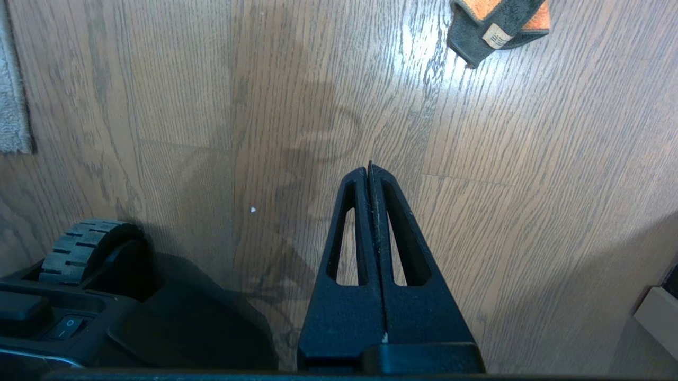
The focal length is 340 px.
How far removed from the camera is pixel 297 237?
0.502 metres

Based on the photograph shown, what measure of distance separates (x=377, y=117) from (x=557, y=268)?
0.340 meters

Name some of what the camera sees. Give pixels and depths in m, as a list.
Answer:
- little tag [493, 38]: 0.360 m
- floor [529, 159]: 0.434 m
- ridged wheel [79, 246]: 0.406 m

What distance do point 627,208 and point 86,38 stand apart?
72.5 cm

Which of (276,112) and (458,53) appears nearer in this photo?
(458,53)

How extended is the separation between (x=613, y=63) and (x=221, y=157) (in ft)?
1.608

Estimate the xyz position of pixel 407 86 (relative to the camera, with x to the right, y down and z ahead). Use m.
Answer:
(0.084, -0.127, 0.417)

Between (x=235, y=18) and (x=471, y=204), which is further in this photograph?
(x=471, y=204)

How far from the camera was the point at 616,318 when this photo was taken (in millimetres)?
506

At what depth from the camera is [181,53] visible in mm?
416

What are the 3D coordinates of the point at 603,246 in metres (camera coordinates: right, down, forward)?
(0.366, 0.079, 0.464)

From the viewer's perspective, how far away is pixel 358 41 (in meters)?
0.401

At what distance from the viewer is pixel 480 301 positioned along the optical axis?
51.9cm

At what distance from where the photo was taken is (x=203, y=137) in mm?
454

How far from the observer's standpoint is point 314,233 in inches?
19.66

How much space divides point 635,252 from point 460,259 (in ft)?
0.771

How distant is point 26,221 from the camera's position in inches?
20.46
